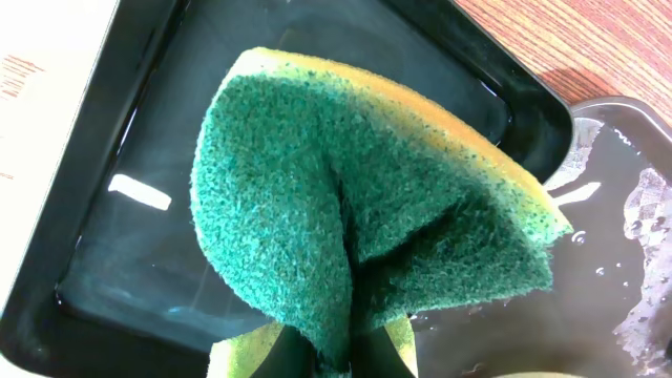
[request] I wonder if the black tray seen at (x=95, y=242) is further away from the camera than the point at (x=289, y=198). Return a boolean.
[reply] True
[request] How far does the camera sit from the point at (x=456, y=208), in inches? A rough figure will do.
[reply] Looks like 3 in.
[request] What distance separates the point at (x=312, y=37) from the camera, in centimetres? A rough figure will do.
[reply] Close to 16 cm.
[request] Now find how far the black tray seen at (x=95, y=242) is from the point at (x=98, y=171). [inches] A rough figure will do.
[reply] About 2 in, straight-line.
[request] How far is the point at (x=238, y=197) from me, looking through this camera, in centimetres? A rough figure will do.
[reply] The depth is 7 cm.
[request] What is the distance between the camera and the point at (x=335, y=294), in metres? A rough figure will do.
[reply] That's 0.07 m.
